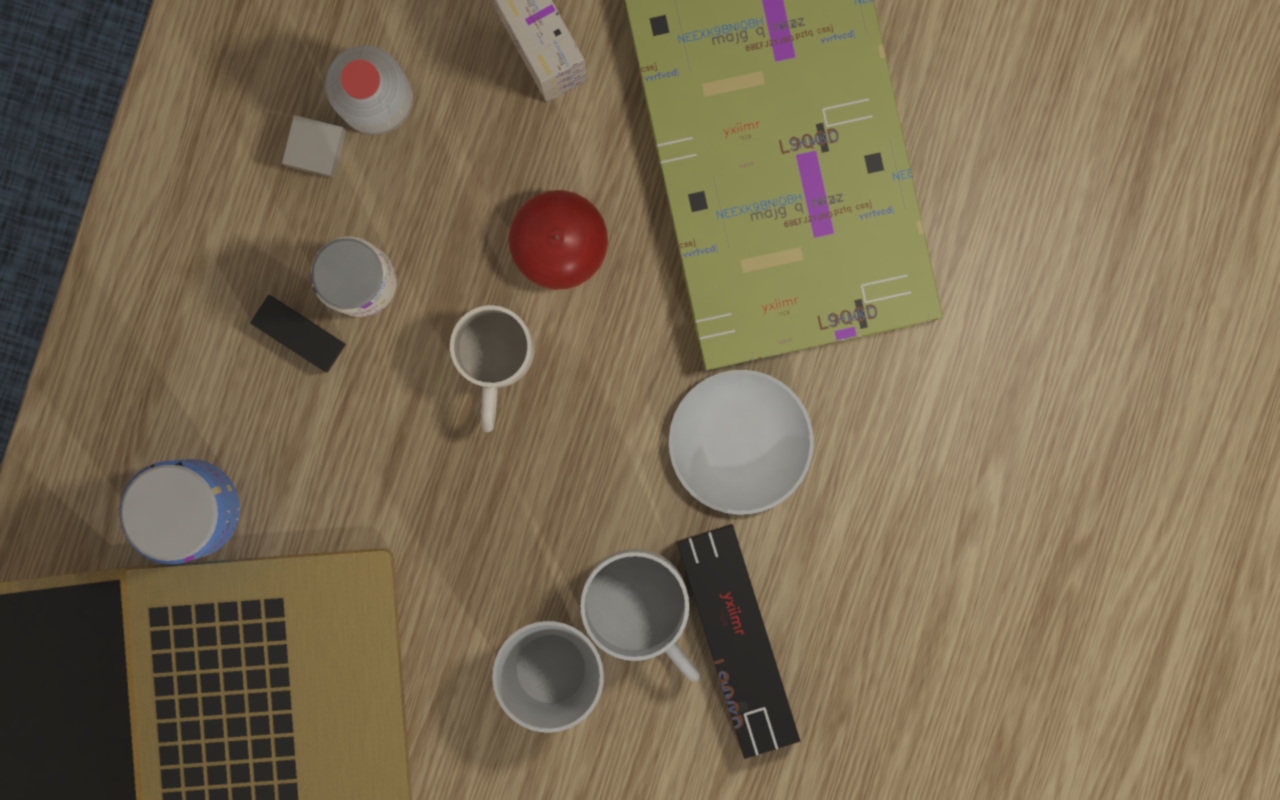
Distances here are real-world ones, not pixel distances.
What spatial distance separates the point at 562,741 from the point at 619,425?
265 millimetres

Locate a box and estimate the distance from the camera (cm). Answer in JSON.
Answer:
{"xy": [738, 641], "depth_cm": 294.2}

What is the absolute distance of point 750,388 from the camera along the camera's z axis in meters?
2.973

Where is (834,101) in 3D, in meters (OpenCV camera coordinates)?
(0.157, -0.242, 2.928)

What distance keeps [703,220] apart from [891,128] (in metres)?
0.169

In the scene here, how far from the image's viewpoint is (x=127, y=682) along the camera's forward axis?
2961 mm

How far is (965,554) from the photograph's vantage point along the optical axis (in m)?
2.982

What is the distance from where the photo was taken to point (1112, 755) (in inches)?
117.38

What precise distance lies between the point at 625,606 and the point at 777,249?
1.053 feet

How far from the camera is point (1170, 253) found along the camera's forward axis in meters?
2.984

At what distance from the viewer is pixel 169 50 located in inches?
117.53

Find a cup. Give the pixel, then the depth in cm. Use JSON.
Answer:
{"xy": [548, 676], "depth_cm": 297.8}

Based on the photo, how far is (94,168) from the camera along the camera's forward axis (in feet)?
12.434

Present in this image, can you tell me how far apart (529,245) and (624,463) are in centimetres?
20.4

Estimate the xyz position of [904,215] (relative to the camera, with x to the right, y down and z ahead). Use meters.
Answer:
(0.214, -0.149, 2.927)

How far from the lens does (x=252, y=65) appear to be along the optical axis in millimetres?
2985
